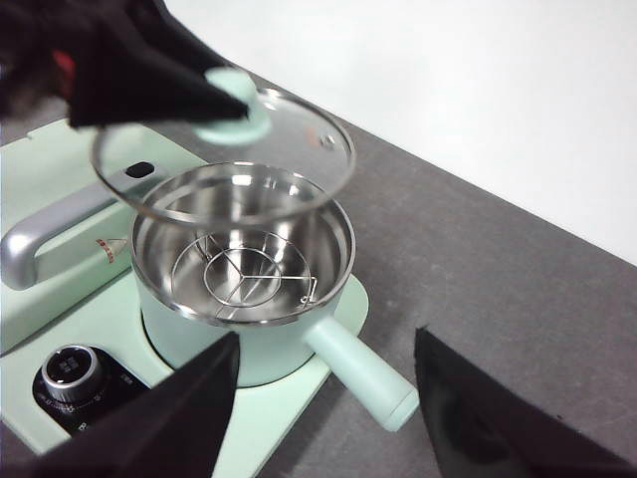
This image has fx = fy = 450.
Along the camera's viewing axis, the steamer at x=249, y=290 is 0.376 metres out.
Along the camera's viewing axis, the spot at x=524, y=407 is 0.081 metres out.
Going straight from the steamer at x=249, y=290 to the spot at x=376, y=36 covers 0.445 metres.
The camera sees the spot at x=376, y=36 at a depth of 0.641 metres.
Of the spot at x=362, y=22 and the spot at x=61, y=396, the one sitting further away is the spot at x=362, y=22.
